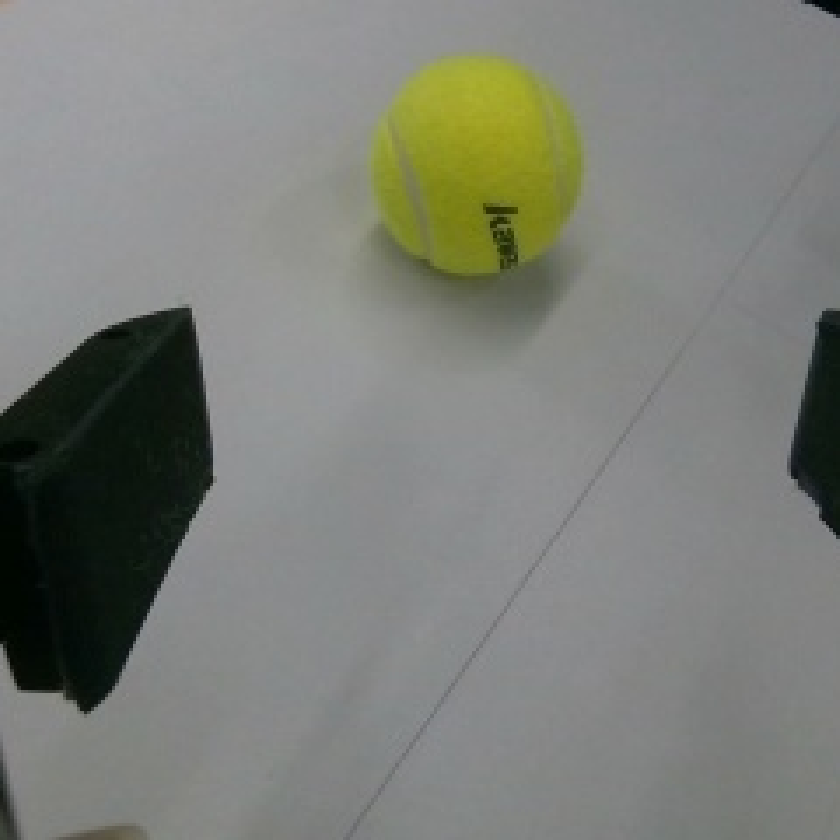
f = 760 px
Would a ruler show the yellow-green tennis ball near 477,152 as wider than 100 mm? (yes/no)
no
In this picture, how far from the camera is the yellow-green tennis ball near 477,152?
0.214 m
